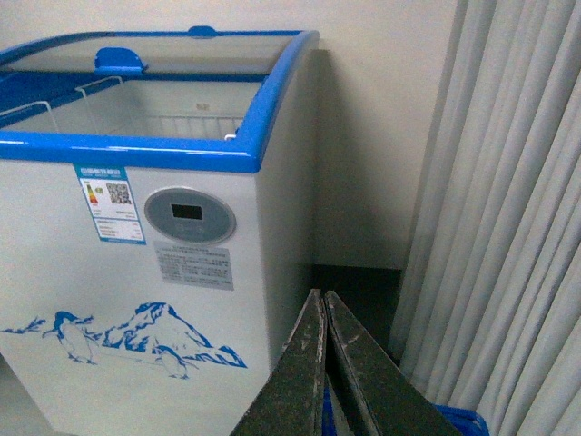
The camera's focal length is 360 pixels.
Seen from the camera, the curtain @ (x=509, y=209) lies at a depth of 51.6 cm.
The camera is separated from the point at (x=526, y=319) by 49.9 cm.
The Euclidean distance from the curtain @ (x=509, y=209) to the point at (x=241, y=271) measures 39.0 cm.
The point at (x=241, y=271) lies at roughly 47.2 cm from the camera.
Seen from the camera, of the point at (x=487, y=104) and the point at (x=229, y=192) the further one is the point at (x=487, y=104).
The point at (x=438, y=402) and the point at (x=229, y=192) are 75.1 cm apart.
